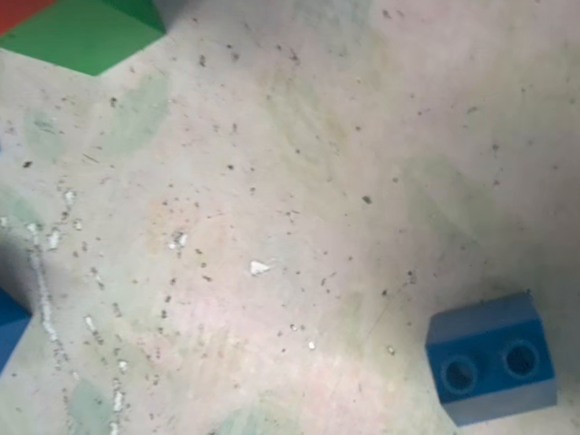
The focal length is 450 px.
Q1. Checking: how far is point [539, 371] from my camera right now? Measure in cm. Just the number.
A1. 10.6

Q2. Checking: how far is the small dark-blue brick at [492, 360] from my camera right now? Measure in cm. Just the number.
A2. 11.1

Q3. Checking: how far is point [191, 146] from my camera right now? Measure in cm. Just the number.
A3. 17.3

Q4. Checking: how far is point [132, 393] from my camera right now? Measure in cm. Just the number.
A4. 18.7

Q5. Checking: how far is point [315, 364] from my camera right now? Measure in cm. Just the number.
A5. 16.1

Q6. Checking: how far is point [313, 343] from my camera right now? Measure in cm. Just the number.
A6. 16.0

